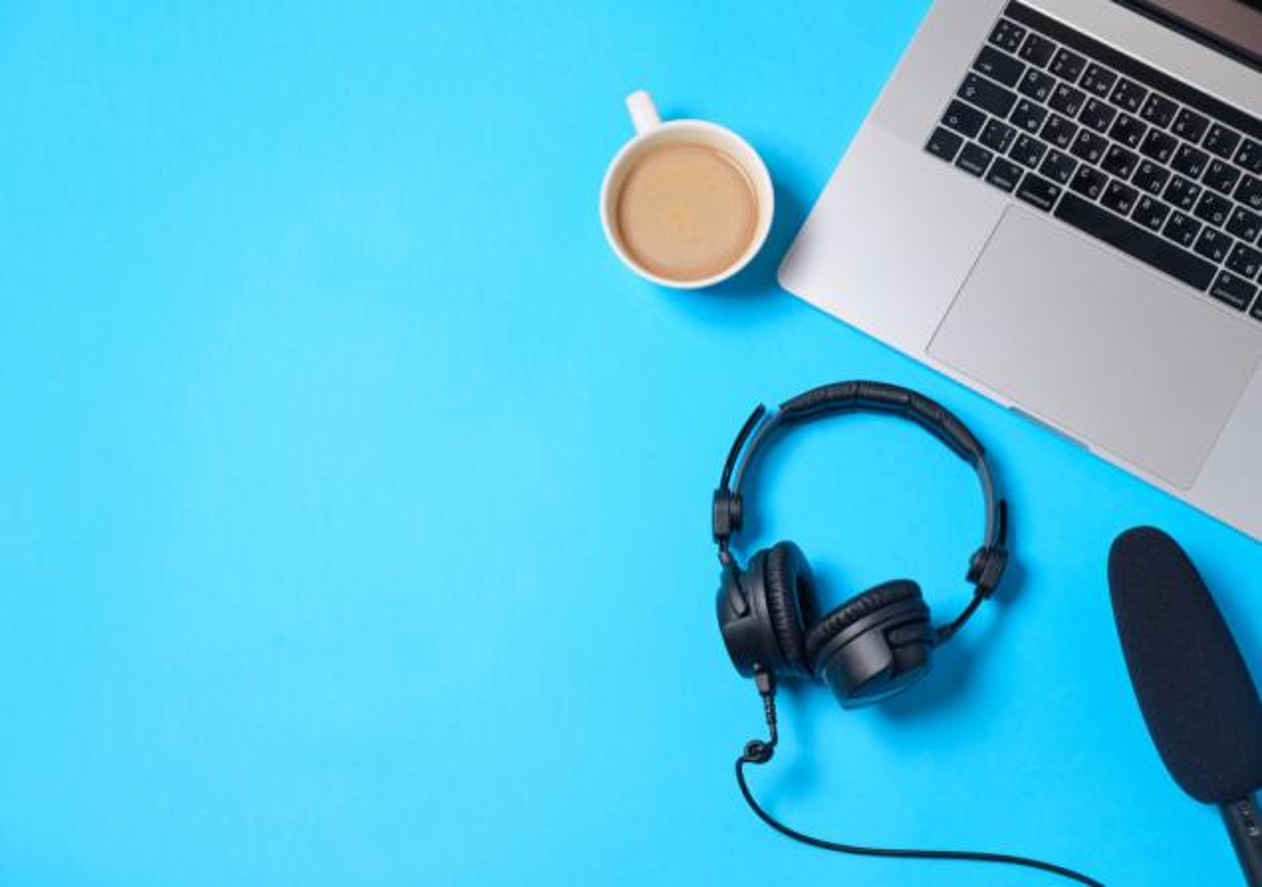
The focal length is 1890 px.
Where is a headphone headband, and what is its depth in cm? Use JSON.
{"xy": [866, 403], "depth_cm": 103.5}
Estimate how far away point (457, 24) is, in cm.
112.1
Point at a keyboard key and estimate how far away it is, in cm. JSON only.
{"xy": [1134, 241], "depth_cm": 103.0}
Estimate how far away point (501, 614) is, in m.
1.08
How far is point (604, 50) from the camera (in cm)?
111.3
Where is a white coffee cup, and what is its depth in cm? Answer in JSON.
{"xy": [691, 135], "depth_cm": 104.3}
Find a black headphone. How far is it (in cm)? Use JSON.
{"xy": [788, 588], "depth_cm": 97.7}
